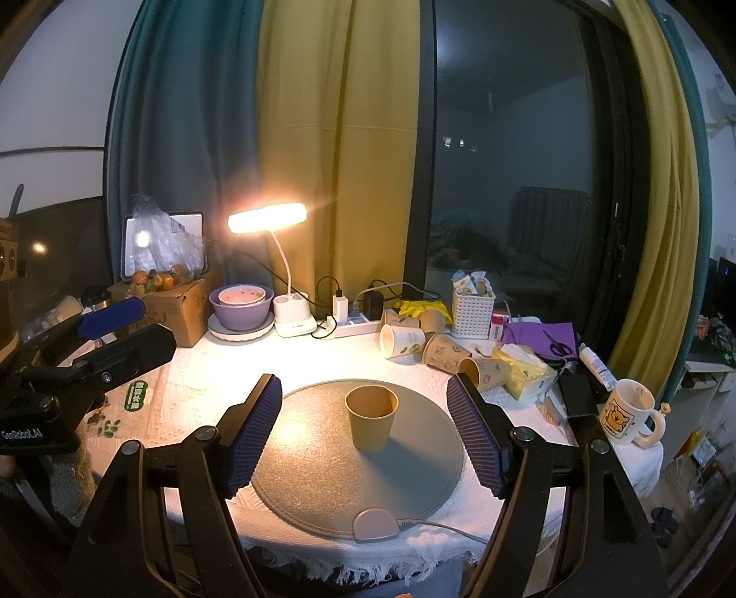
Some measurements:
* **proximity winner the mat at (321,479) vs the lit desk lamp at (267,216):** The mat.
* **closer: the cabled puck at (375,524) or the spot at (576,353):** The cabled puck at (375,524).
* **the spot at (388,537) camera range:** 233 mm.
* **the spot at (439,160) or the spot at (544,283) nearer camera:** The spot at (439,160).
